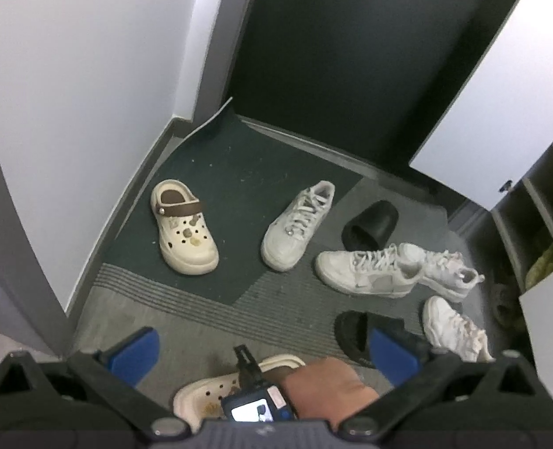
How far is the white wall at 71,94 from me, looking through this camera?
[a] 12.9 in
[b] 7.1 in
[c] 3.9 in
[a]
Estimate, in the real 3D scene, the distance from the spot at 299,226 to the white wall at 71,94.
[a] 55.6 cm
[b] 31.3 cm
[a]
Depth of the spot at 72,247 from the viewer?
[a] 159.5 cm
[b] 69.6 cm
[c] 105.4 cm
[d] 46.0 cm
[d]
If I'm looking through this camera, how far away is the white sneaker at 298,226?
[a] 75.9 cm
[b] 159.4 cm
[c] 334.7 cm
[a]
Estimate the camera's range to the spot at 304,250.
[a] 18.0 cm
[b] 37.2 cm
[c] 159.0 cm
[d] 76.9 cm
[d]
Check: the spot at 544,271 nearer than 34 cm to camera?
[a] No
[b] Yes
[a]
